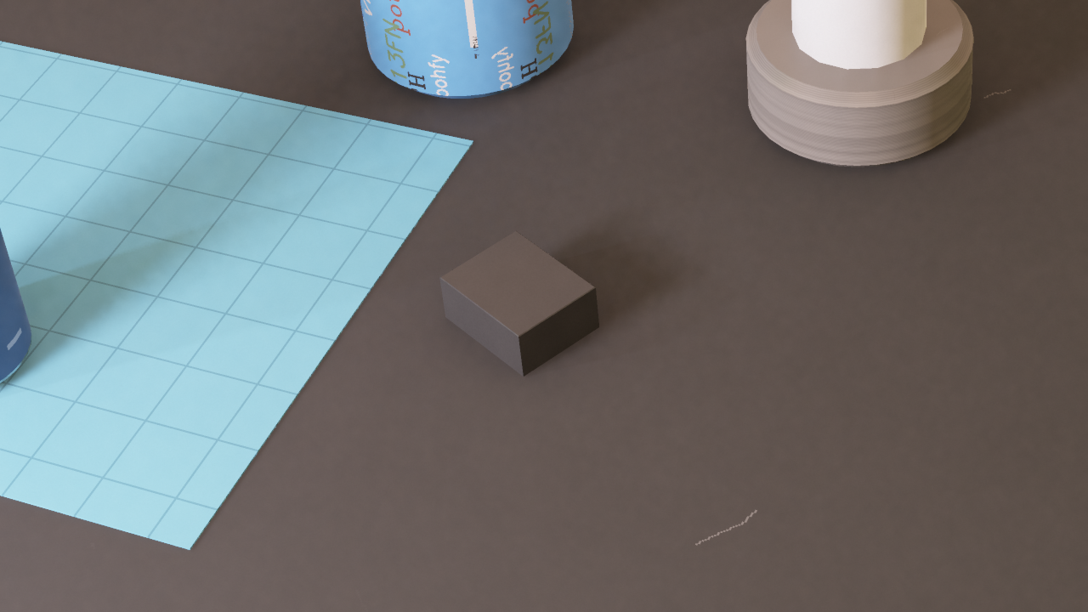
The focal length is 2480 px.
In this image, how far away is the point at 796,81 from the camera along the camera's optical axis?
903 millimetres

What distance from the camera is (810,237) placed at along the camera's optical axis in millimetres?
892

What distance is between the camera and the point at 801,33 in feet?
2.99

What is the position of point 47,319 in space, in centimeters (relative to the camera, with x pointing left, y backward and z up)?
(17.9, -89.3, -0.5)

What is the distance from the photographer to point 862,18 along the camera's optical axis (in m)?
0.89

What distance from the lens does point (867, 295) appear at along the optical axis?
867mm

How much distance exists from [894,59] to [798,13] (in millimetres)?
39

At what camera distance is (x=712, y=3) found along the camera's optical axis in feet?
3.29

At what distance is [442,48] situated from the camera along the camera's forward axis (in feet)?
3.10

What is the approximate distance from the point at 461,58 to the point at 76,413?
207 mm

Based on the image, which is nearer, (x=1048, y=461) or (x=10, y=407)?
(x=1048, y=461)

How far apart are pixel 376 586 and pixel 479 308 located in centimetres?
11.3

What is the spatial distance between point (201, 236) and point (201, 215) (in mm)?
12

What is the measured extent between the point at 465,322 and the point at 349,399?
0.05m

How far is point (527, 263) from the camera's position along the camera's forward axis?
86.5 cm

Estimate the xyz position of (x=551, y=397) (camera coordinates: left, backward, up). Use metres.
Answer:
(-0.002, -0.843, -0.031)

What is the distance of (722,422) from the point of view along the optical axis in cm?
82.7

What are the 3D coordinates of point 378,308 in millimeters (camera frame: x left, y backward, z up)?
(59, -883, -1)

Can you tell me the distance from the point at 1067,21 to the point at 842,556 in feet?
0.96
